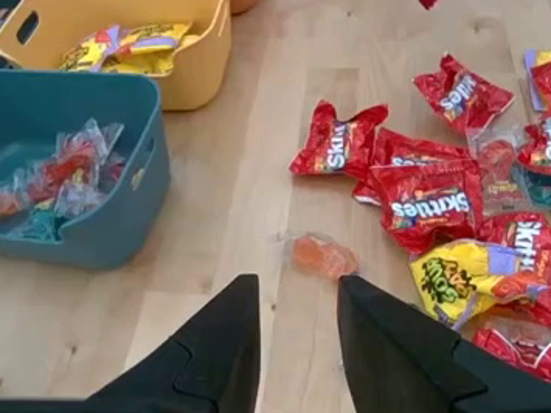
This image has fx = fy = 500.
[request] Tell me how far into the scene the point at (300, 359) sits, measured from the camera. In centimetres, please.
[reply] Its depth is about 31.5 centimetres.
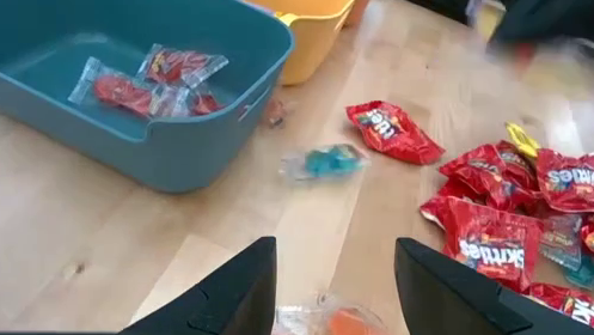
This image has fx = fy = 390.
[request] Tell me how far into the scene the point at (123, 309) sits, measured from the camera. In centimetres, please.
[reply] Its depth is about 20.2 centimetres.
